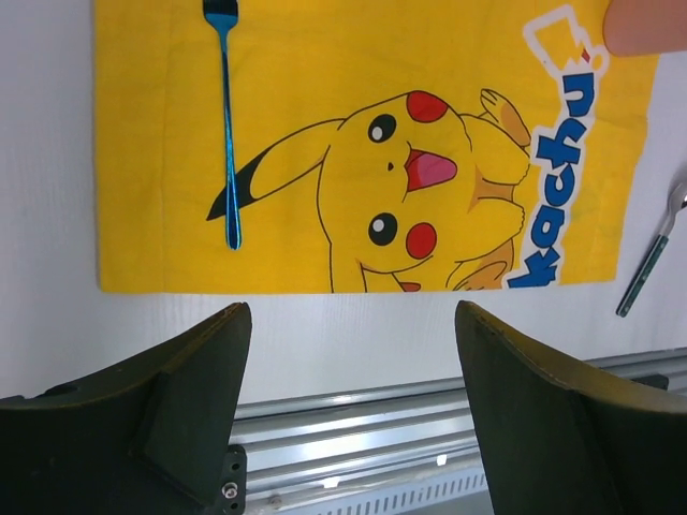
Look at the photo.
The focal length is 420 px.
the spot at pixel (502,334) further than 10 in from cam
Answer:
No
Looking from the camera, how much further away is the spot at pixel (446,212) than the spot at pixel (54,59)? Use inches.
Answer:
5.5 in
Compute the depth of the spot at pixel (58,280) in camera coordinates. Use inches.
Answer:
11.3 in
From the camera, how far is the spot at pixel (329,137)? Use inches.
Answer:
13.3 in
What's the as-the-crow-flies distance from the spot at pixel (14,330) to the spot at pixel (329,137)? Use inches.
Answer:
10.4 in
depth of the spot at pixel (575,323)
Use inches.
Answer:
20.1 in
I need the actual distance from the spot at pixel (502,334) to the spot at pixel (54,59), not the on-screen one. Use inches.
Answer:
12.0 in
The spot at pixel (575,323) and the spot at pixel (446,212): distance? Use inches.
Answer:
9.9 in
